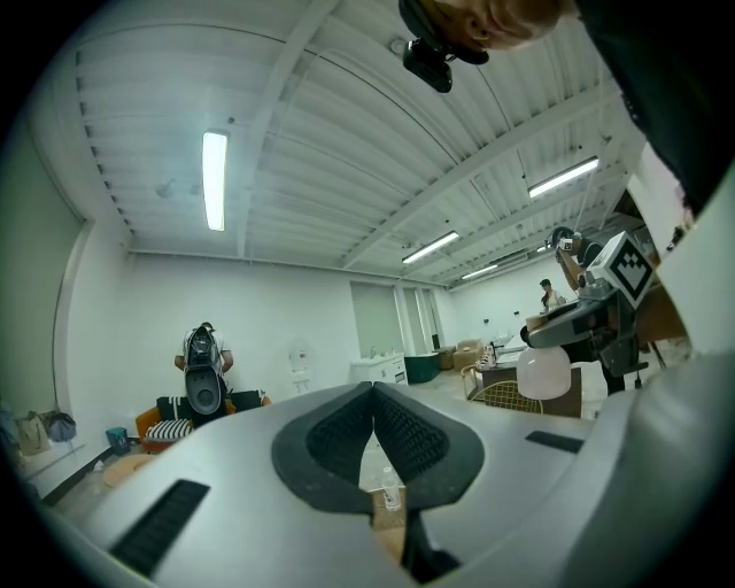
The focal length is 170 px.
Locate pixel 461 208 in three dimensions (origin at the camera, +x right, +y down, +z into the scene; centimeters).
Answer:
(141.3, -139.1, 244.9)

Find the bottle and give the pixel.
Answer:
[544, 373]

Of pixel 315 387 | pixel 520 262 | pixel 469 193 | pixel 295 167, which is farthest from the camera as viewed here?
pixel 520 262

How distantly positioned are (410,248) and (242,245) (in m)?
3.08

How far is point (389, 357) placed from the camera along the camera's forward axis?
3255mm

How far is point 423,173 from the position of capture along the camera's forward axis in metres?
1.76

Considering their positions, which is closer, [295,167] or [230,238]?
[295,167]

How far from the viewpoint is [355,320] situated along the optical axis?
360.0 centimetres

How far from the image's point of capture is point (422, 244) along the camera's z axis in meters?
3.50

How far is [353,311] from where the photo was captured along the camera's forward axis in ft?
11.85

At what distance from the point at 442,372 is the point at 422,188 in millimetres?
4029

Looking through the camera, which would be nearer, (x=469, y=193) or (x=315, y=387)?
(x=469, y=193)

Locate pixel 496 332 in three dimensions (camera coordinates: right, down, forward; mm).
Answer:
(3939, 1182, 4810)

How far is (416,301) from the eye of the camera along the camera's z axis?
5.07 meters

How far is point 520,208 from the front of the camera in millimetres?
2447

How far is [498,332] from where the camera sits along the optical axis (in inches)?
187.62

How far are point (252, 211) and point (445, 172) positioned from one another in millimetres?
2416

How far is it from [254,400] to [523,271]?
7.11 m
